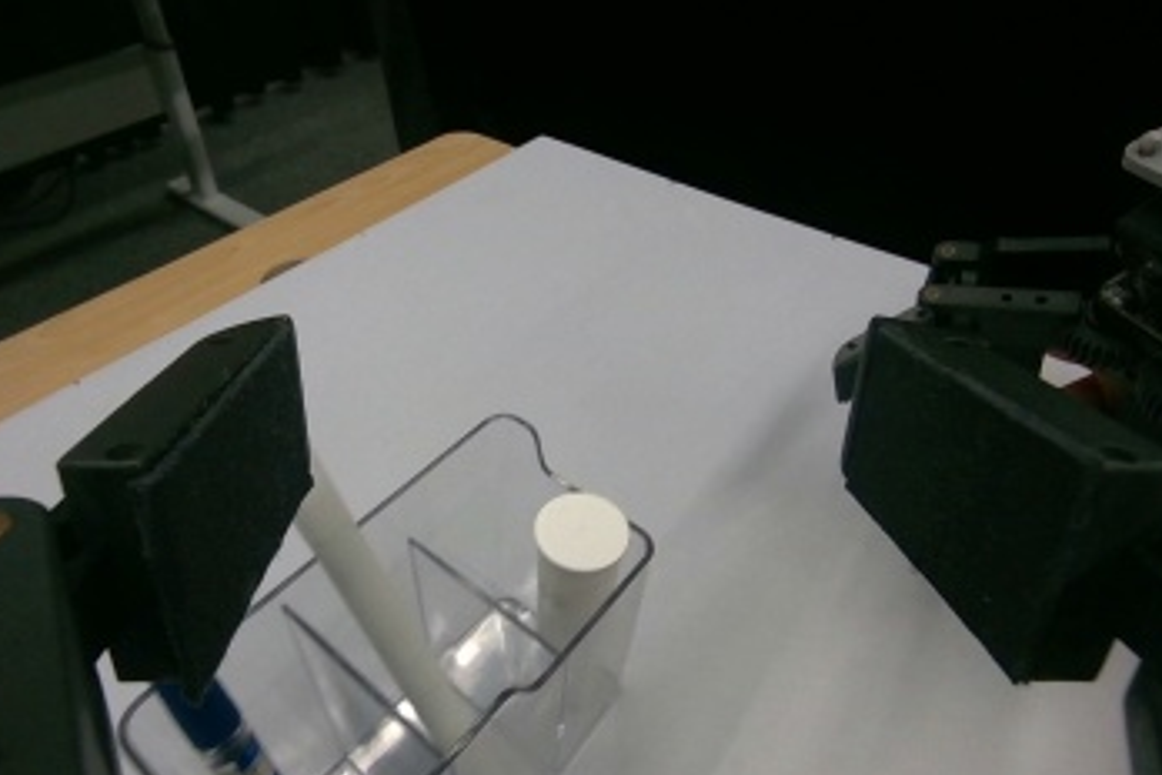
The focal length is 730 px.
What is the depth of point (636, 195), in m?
0.527
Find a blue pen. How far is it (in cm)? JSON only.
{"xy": [212, 723], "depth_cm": 15.9}
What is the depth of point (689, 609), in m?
0.289
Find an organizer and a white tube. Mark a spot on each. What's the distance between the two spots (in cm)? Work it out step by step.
Organizer: pixel (308, 683), depth ≈ 19.4 cm
White tube: pixel (579, 522), depth ≈ 21.1 cm
Offset across the image ≈ 8.4 cm
Depth offset = 21.1 − 19.4 = 1.7 cm
Distance = √(offset across the image² + depth offset²) = √(8.4² + 1.7²) = 8.6 cm
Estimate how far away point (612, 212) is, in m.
0.510
